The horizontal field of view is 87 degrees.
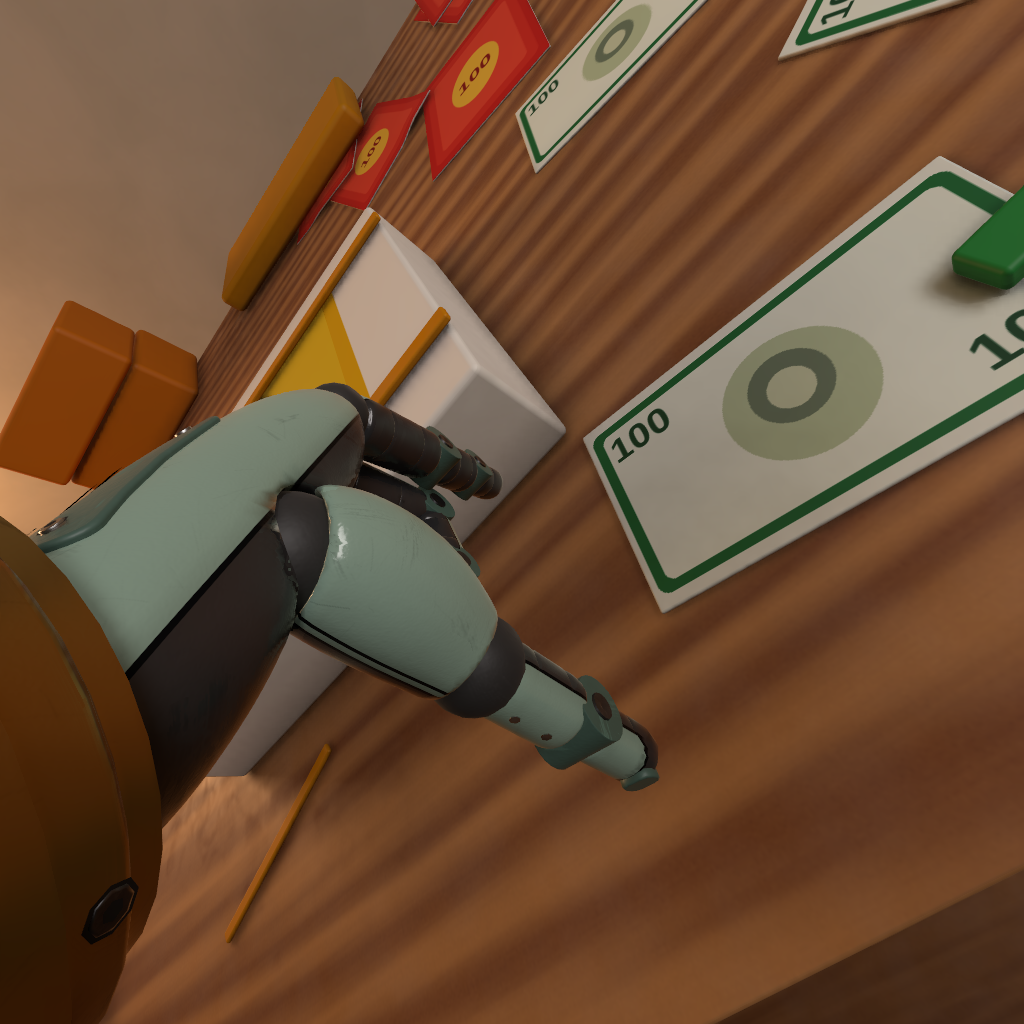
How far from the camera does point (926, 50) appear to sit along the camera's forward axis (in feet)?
0.909

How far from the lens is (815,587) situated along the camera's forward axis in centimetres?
23.0

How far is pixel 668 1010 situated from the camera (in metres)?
0.215

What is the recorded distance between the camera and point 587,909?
0.250 m

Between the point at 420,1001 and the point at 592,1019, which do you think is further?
the point at 420,1001

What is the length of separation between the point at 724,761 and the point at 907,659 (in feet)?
0.273

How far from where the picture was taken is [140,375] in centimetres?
109.1

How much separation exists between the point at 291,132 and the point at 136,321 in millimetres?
760

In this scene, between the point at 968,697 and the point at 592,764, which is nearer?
the point at 592,764

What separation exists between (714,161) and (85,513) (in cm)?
41.6

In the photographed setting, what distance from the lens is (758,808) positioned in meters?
0.217

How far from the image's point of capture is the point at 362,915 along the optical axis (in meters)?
0.343

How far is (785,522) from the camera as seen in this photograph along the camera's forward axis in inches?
9.60

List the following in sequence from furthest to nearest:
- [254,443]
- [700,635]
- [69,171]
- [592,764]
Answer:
[69,171]
[700,635]
[592,764]
[254,443]

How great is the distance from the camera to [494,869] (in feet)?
0.950

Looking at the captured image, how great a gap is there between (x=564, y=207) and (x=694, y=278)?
0.592ft

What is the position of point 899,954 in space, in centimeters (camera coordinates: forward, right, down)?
(71.7, 52.1, 59.5)

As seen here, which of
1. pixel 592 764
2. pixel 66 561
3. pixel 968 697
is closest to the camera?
pixel 66 561

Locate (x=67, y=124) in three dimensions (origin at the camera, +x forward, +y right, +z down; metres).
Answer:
(1.358, -1.133, -0.988)

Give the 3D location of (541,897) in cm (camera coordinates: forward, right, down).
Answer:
(26.7, 1.5, 19.3)

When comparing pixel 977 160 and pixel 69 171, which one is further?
pixel 69 171

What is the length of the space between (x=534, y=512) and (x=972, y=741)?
0.786ft

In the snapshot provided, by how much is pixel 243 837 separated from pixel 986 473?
1.893 feet
